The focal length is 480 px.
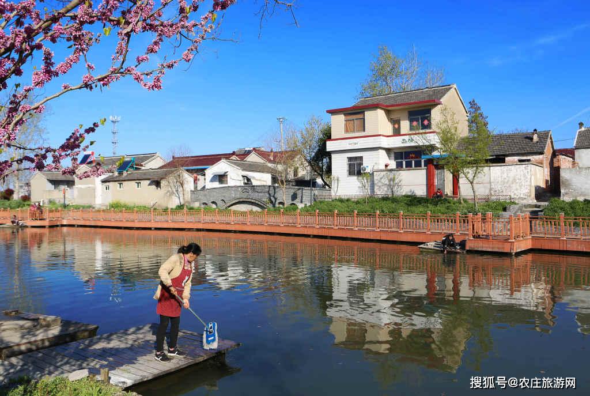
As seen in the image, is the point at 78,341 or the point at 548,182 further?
the point at 548,182

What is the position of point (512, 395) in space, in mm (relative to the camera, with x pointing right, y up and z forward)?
(3140, -2844, 6965)

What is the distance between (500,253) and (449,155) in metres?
10.1

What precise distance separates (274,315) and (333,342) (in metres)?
2.37

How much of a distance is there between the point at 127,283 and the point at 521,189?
83.5ft

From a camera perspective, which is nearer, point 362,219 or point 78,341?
point 78,341

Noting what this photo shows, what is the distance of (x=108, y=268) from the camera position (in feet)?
64.0

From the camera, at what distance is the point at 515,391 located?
23.2 feet

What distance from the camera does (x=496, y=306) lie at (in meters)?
12.0

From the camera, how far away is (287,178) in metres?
47.4

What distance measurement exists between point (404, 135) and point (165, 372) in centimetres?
3379

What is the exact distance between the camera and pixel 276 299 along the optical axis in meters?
13.1

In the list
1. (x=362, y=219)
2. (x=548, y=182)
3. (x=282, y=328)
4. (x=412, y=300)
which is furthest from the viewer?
(x=548, y=182)

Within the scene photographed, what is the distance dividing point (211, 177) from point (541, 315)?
42.4 meters

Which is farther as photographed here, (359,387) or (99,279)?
(99,279)

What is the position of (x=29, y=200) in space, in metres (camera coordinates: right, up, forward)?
(-35.89, -0.39, 65.12)

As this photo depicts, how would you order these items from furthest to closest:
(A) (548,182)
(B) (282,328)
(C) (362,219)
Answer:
(A) (548,182), (C) (362,219), (B) (282,328)

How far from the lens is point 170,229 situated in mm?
40406

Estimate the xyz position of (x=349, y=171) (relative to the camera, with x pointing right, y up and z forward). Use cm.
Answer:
(456, 222, 4038)

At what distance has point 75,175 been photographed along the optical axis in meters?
8.34

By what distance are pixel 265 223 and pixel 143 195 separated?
2447 centimetres

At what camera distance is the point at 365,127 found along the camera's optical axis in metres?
39.5

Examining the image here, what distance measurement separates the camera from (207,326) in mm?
8164
